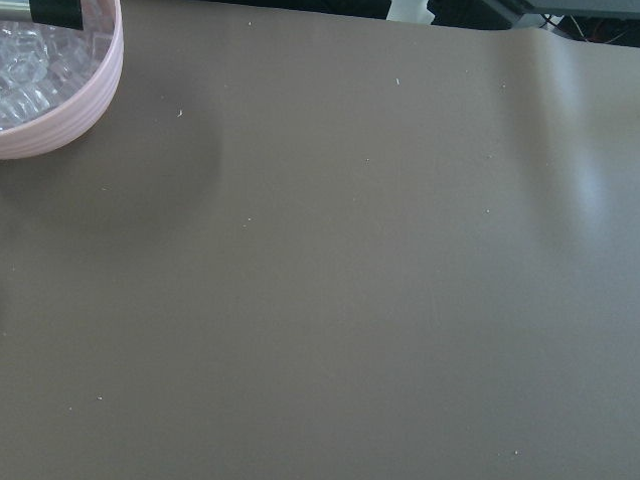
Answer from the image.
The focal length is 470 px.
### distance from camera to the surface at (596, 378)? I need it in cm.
Depth: 41.2 centimetres.

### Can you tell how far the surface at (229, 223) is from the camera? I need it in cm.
Somewhere near 41.1 centimetres.

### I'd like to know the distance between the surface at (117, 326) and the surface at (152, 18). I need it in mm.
Best guess: 301 millimetres.

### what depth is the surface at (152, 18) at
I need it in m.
About 0.463 metres from the camera.

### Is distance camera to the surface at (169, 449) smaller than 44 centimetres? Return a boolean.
true

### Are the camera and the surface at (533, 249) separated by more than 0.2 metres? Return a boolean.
true

